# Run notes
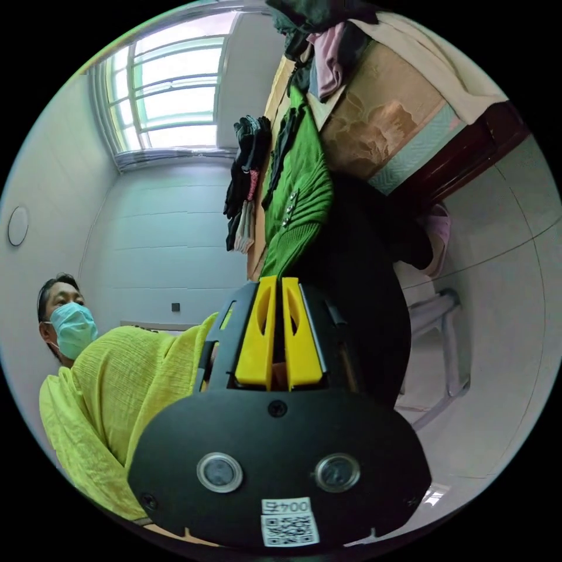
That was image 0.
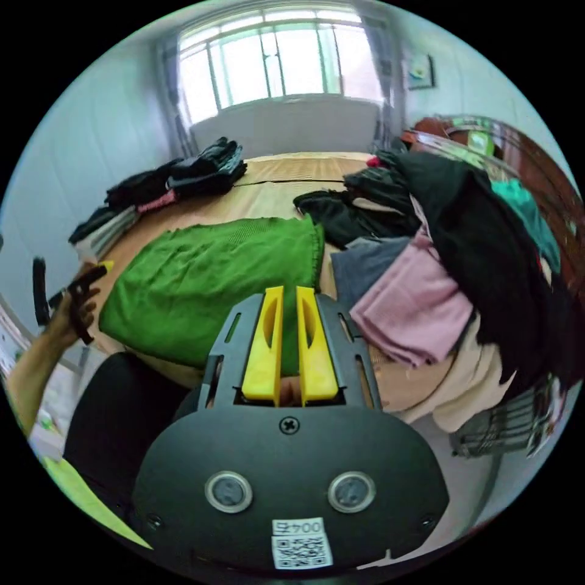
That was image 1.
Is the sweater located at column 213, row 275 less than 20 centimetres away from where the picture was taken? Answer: No.
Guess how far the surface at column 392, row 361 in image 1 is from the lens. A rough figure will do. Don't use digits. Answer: Twenty-one centimetres.
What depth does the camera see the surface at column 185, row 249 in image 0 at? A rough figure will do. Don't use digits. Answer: One hundred ninety-eight centimetres.
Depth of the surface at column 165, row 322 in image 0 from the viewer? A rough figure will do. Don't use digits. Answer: One hundred seventy-one centimetres.
